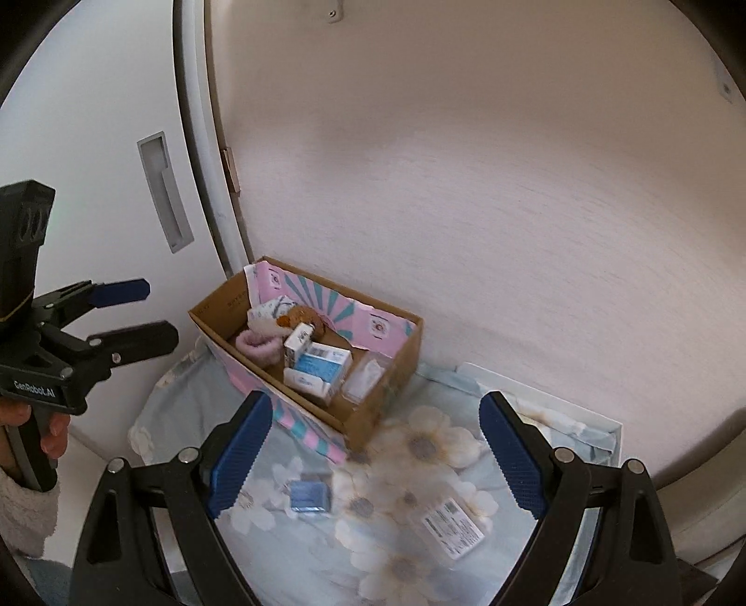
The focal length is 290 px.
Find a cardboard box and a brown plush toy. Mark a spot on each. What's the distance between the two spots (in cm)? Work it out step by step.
Cardboard box: pixel (218, 316), depth ≈ 39.9 cm
Brown plush toy: pixel (304, 314), depth ≈ 39.7 cm
Offset across the image ≈ 14.2 cm
Depth offset = 39.9 − 39.7 = 0.2 cm
Straight-line distance = √(offset across the image² + depth offset²) = √(14.2² + 0.2²) = 14.2 cm
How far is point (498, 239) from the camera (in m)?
0.234
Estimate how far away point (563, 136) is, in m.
0.147
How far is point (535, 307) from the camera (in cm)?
24.9
